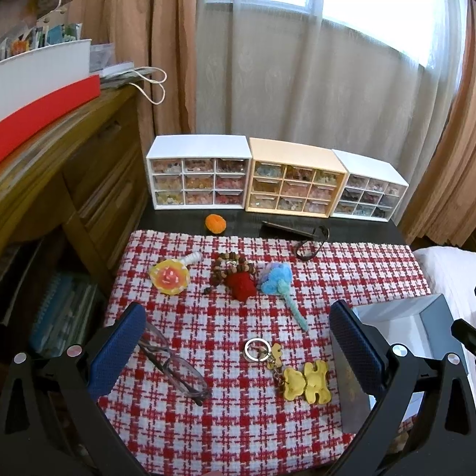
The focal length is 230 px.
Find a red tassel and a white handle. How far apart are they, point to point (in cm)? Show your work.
Red tassel: pixel (237, 275), depth ~ 30.2 cm
White handle: pixel (169, 276), depth ~ 29.5 cm
Difference in the image plane ~ 9.2 cm
Depth difference = 30.2 - 29.5 = 0.7 cm
Straight-line distance = sqrt(difference in the image plane**2 + depth difference**2) = sqrt(9.2**2 + 0.7**2) = 9.2 cm
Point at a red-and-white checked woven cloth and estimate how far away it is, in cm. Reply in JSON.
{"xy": [222, 420], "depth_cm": 19.5}
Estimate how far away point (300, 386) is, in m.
0.21
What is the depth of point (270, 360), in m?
0.25
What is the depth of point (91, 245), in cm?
42.3
